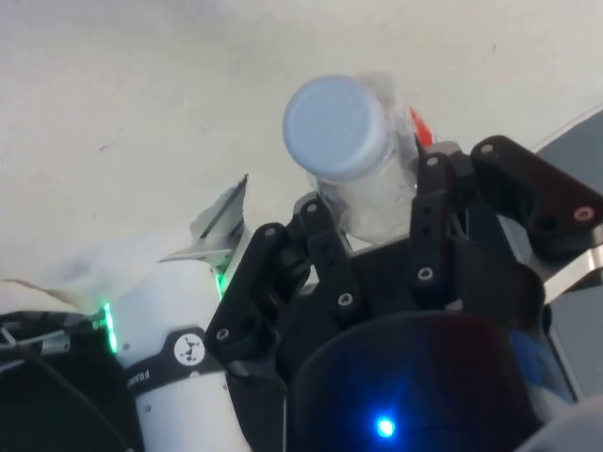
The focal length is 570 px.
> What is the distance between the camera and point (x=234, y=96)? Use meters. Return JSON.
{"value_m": 0.454}
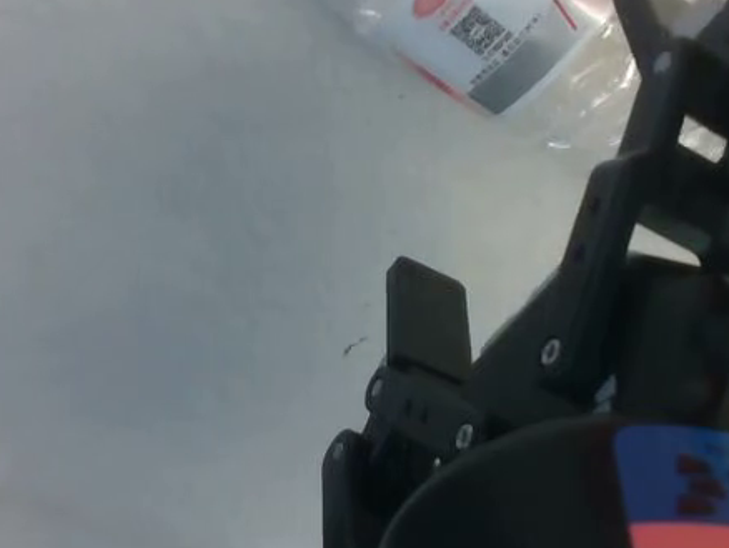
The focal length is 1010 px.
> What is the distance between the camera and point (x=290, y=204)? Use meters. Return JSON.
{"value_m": 0.395}
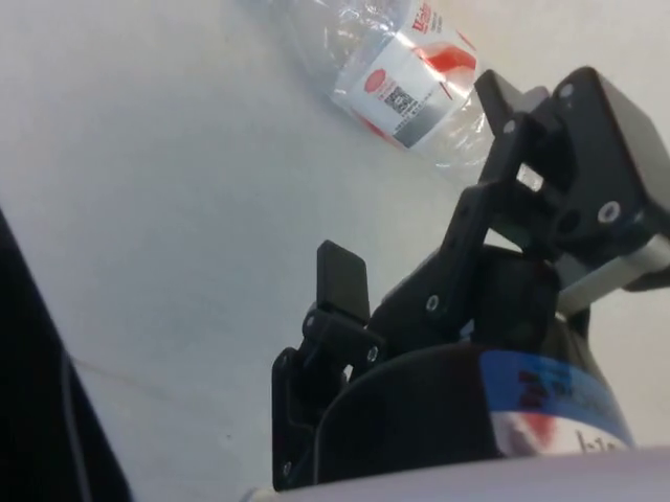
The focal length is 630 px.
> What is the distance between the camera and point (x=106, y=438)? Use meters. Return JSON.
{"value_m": 0.628}
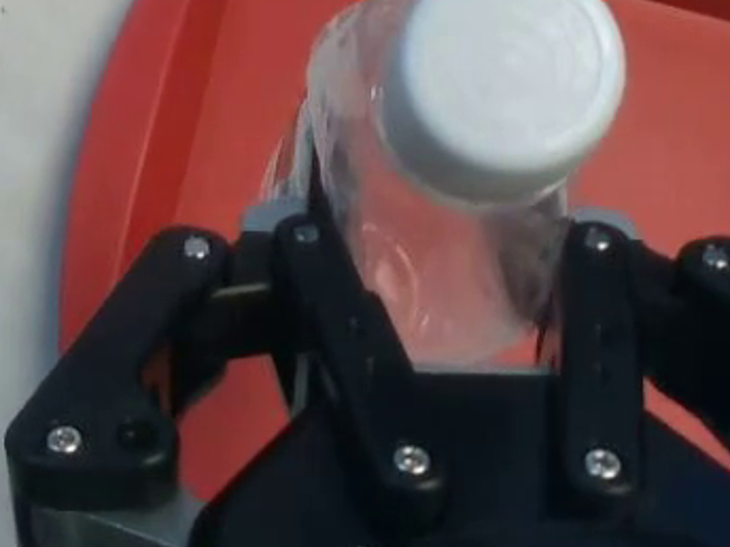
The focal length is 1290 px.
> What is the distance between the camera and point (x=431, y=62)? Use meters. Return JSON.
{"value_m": 0.169}
